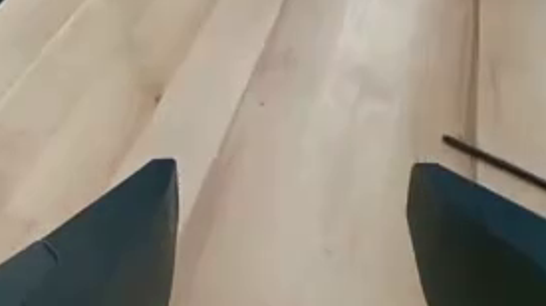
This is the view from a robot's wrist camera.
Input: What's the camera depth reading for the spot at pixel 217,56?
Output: 41.4 cm
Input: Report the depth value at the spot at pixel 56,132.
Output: 36.0 cm
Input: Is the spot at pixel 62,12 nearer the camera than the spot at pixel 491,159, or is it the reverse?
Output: the spot at pixel 491,159
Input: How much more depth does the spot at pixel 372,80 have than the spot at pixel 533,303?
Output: 33.2 cm
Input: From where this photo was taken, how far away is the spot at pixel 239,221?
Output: 32.4 cm
